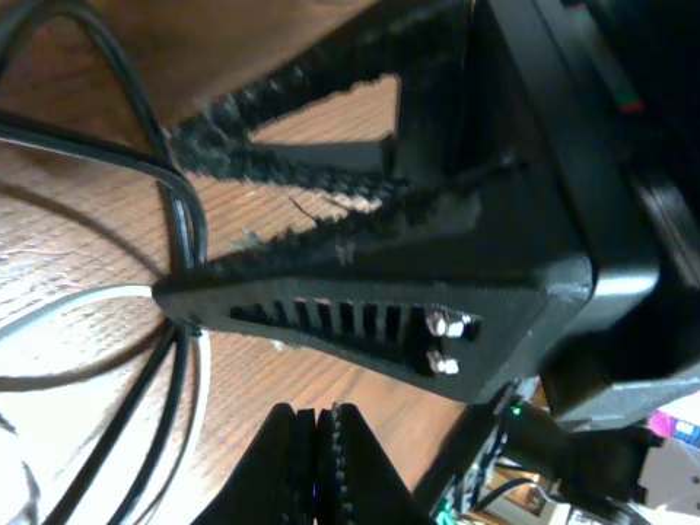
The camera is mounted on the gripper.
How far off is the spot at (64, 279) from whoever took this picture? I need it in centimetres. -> ~12.1 centimetres
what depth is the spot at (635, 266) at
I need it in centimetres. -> ~6.5 centimetres
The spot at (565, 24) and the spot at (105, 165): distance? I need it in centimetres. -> ~11.1 centimetres
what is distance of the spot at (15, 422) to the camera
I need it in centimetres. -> ~12.0 centimetres
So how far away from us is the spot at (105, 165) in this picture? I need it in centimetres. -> ~12.2 centimetres
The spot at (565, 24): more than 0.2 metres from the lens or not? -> no
